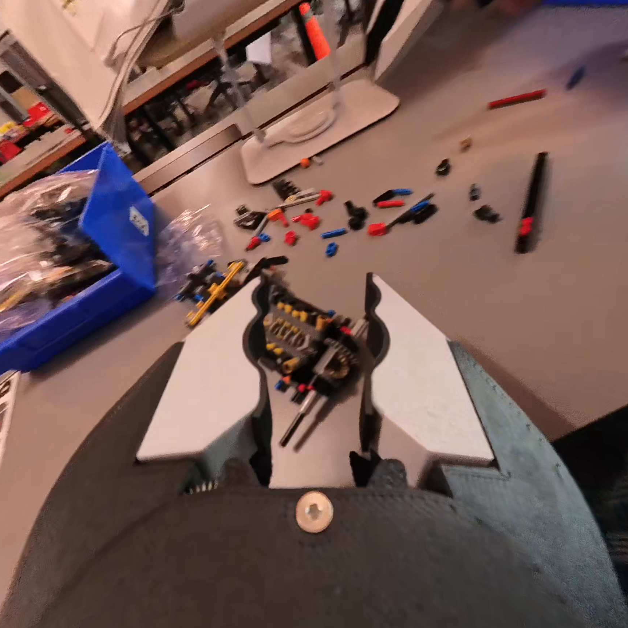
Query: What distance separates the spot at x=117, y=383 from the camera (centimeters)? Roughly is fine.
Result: 29 cm
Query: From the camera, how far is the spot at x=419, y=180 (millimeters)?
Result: 282 mm
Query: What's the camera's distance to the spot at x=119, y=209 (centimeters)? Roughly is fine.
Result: 36 cm
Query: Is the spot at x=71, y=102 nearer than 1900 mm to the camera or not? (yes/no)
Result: yes
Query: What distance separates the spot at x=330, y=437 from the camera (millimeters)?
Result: 182 mm
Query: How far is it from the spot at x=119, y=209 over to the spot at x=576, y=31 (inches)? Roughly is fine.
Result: 22 in
